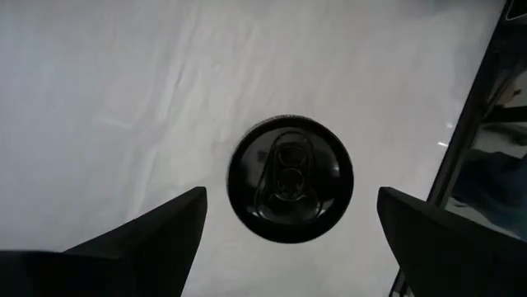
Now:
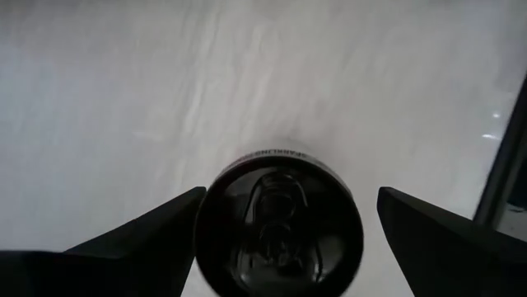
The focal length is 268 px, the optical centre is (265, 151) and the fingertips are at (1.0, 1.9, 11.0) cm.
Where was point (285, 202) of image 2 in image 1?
[299, 153]
